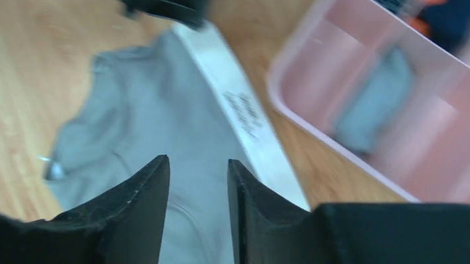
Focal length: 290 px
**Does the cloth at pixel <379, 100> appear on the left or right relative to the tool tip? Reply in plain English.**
From what I can see, right.

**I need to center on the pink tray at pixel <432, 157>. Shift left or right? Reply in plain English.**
The answer is right.

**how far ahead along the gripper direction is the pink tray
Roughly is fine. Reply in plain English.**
83 millimeters ahead.

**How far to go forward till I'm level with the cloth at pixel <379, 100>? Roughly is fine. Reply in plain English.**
Roughly 98 millimeters ahead of the tips.

